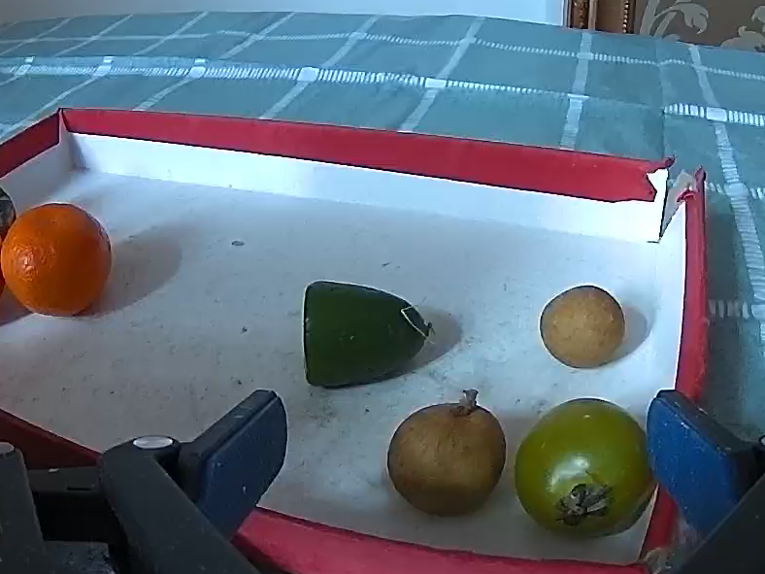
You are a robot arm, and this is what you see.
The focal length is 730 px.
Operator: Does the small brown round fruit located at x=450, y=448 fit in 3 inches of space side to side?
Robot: yes
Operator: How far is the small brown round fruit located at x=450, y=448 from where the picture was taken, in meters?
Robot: about 0.168 meters
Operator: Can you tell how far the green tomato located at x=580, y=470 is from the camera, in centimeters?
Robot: about 15.7 centimeters
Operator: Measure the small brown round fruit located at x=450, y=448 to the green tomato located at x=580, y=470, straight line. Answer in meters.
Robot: about 0.032 meters
